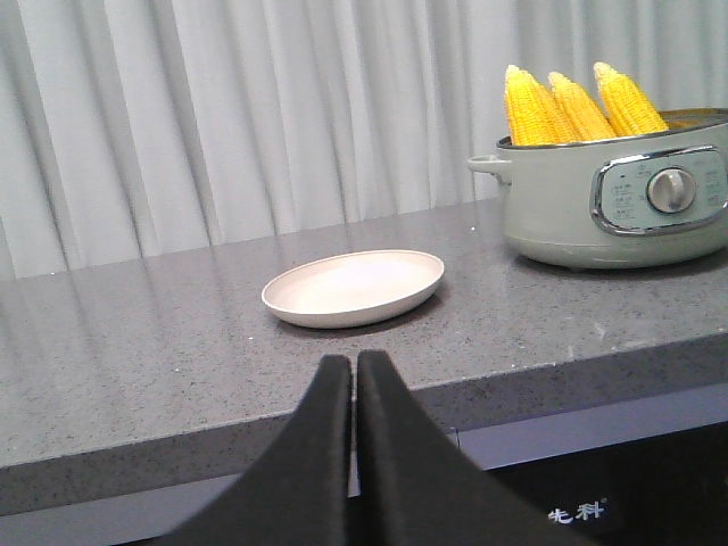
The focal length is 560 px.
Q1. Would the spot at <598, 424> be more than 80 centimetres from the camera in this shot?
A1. No.

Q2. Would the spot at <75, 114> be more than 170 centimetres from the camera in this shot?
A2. No.

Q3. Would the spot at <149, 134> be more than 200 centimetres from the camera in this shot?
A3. No.

